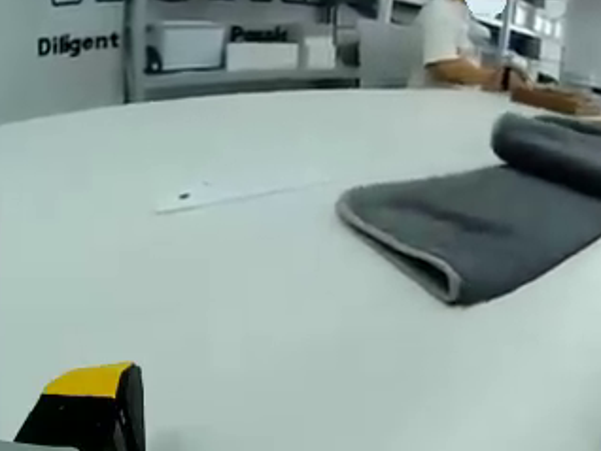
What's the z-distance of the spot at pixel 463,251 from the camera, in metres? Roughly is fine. 0.24 metres
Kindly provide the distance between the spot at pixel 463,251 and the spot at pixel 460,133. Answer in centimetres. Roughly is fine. 46 centimetres
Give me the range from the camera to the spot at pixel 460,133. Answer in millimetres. 630 millimetres
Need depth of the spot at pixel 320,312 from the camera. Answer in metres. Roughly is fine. 0.21 metres
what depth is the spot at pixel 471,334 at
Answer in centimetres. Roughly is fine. 18 centimetres
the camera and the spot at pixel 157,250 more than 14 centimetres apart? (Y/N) Y
